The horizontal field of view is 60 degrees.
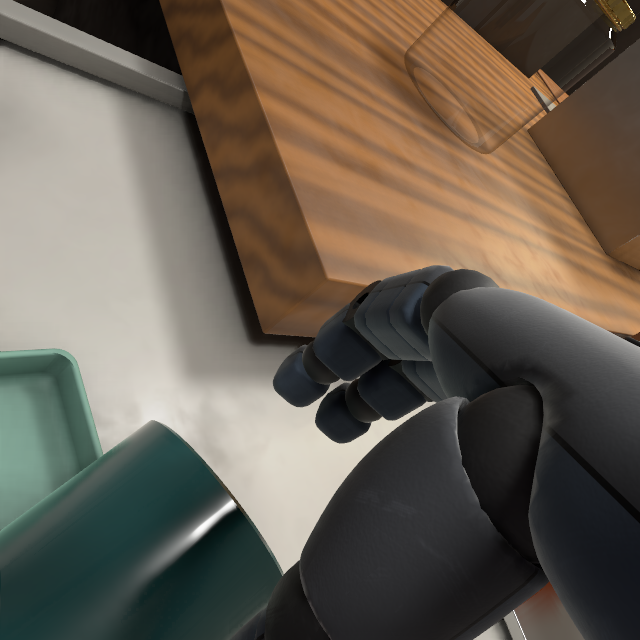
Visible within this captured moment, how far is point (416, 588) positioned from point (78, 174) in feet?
1.278

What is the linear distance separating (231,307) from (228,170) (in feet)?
0.345

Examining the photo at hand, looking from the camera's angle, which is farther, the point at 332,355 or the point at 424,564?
the point at 332,355

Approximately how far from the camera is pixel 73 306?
33.0 cm

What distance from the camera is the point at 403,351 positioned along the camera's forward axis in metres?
0.139

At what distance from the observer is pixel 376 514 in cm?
7.3

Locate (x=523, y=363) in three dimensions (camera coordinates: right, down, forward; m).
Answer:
(0.028, 0.006, 0.077)

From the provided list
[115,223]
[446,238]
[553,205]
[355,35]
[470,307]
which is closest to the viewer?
[470,307]

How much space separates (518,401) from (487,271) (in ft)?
1.584

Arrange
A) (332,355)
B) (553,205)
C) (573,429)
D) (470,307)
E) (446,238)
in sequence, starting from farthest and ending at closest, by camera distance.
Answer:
(553,205) → (446,238) → (332,355) → (470,307) → (573,429)

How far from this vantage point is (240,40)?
0.434 m

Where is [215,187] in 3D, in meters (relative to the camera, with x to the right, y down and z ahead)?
(-0.091, -0.116, 0.485)

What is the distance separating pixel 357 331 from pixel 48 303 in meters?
0.235

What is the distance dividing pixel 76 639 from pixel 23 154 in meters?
0.313

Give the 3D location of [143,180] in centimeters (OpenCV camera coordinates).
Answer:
(-13.6, -10.8, 42.8)

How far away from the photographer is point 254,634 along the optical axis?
0.291 ft

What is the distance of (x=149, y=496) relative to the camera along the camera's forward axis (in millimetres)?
182

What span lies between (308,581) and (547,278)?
63.9cm

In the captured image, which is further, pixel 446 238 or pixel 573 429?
pixel 446 238

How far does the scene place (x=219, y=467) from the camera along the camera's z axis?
1.113 ft

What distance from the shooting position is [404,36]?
2.657ft

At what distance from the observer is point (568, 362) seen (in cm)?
7.1

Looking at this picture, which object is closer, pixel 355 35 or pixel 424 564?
pixel 424 564
